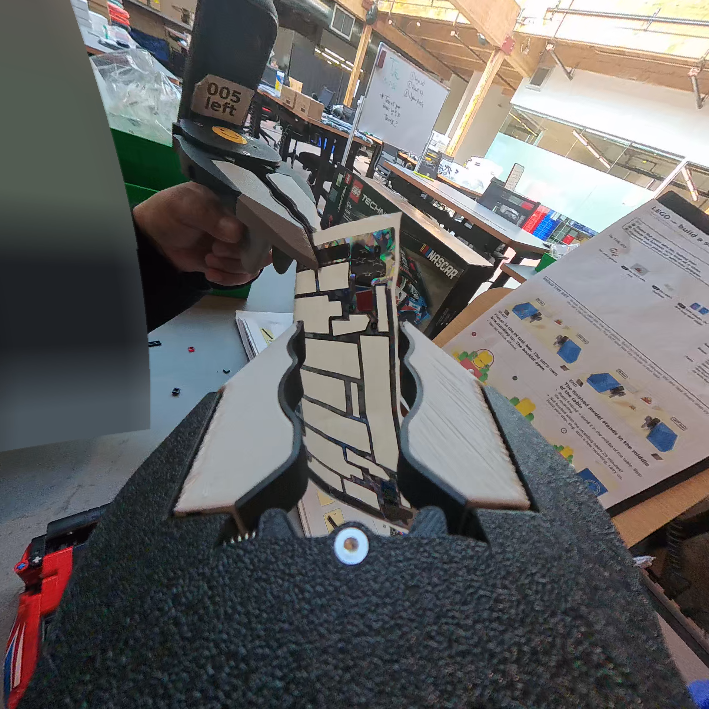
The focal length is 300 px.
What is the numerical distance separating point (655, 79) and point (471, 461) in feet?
26.156

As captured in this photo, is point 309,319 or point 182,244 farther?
point 182,244

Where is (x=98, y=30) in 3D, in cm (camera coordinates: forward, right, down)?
(243.1, -209.7, -265.7)

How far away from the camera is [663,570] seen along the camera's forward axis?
1.302 m

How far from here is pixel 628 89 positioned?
4.966m

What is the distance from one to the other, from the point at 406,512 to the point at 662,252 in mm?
517

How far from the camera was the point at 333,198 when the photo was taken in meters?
0.732

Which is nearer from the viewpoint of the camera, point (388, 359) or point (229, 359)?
point (388, 359)

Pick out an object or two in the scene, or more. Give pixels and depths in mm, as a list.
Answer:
- sticker sheet (345, 383): 185 mm
- dark set box (440, 268): 500 mm
- red model (41, 583): 227 mm
- tabletop (198, 345): 487 mm
- printed instruction page (614, 345): 387 mm

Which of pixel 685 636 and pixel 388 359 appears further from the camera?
pixel 685 636

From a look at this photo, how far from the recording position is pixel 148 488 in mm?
64

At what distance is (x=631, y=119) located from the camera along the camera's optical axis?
16.292ft

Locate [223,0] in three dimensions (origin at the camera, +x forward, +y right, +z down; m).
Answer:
(0.176, -0.078, -0.211)

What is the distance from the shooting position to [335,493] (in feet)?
0.699

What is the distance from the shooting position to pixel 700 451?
330mm

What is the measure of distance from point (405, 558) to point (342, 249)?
0.516 ft

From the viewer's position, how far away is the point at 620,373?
37.6cm

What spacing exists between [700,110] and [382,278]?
25.105 feet
